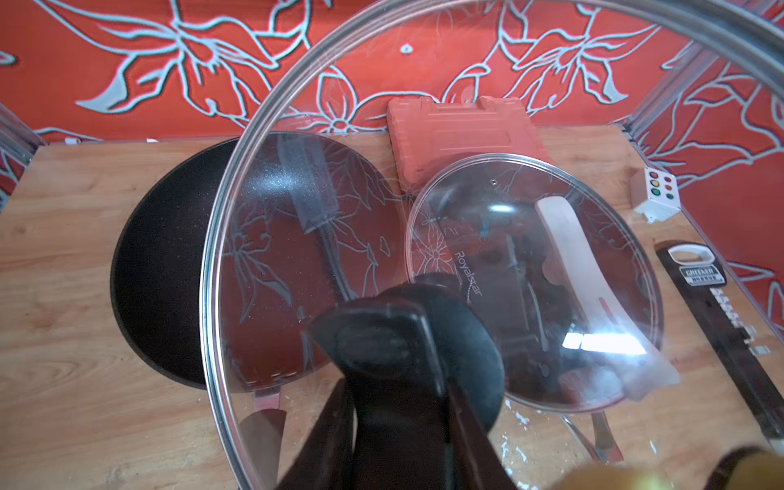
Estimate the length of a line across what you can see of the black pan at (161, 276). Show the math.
Actual size ≈ 23.2 cm
Opposite edges: (153, 368), (179, 164)
Apparent size = √((179 - 153)² + (368 - 164)²) = 206 px
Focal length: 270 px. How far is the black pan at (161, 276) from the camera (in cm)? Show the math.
Distance from the camera = focal length × actual size / apparent size = 270 × 23.2 / 206 = 30.4 cm
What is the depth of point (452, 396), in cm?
8.3
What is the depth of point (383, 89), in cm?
49.1
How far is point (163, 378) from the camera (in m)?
0.340
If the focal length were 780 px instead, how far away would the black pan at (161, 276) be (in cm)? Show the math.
Distance from the camera = focal length × actual size / apparent size = 780 × 23.2 / 206 = 87.8 cm
